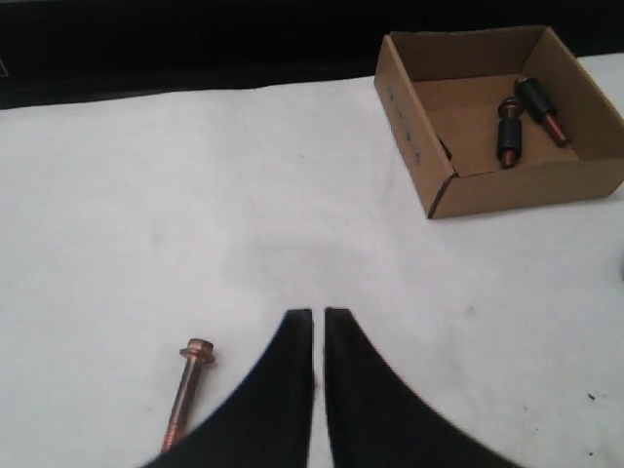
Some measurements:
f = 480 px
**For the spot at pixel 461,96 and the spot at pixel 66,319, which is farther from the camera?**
the spot at pixel 461,96

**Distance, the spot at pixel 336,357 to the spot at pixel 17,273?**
29.3 cm

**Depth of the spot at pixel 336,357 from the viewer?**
9.2 cm

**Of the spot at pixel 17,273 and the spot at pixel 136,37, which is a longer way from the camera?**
the spot at pixel 136,37

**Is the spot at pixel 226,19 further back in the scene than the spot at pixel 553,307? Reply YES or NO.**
YES

